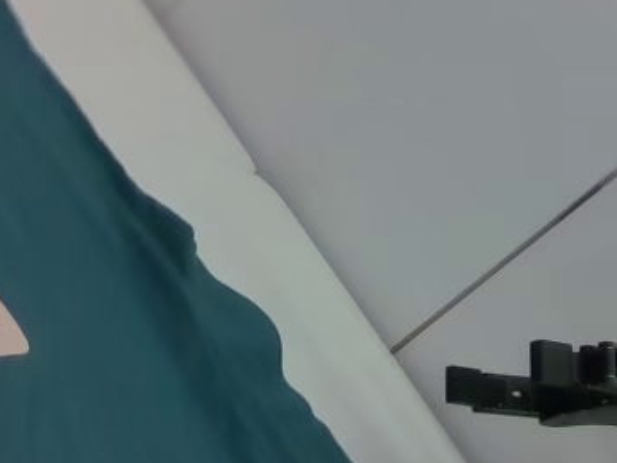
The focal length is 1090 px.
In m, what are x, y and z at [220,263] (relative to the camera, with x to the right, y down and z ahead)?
(-0.056, 0.021, 0.695)

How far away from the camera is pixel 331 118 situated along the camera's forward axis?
37.43 inches

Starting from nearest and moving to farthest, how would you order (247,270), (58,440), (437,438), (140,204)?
(58,440), (140,204), (247,270), (437,438)

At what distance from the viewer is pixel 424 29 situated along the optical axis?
3.035 ft

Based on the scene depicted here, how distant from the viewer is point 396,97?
930 mm

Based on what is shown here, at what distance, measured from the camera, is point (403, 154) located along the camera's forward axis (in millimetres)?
924

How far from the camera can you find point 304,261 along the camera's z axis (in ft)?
2.855

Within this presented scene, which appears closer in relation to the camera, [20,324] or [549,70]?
[20,324]

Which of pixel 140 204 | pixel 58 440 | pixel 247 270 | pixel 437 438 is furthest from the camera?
pixel 437 438

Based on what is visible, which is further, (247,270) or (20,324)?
(247,270)

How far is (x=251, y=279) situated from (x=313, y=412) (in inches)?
4.70

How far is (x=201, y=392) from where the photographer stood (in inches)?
20.75

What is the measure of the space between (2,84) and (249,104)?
411 mm

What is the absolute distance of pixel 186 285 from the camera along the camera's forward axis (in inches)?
23.26

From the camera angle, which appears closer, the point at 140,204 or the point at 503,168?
the point at 140,204

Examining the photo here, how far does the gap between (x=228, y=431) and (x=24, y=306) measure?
12.7 cm

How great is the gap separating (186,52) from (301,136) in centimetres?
14.2

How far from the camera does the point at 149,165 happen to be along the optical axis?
707 millimetres

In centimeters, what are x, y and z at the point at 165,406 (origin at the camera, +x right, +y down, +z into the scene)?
(-6.4, 7.9, 48.8)

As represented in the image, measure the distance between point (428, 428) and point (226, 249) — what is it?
23.9 cm

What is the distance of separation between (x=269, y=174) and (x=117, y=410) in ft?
1.750

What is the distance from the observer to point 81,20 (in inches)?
31.80

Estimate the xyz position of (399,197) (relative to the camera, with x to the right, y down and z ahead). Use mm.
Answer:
(77, -29, 921)
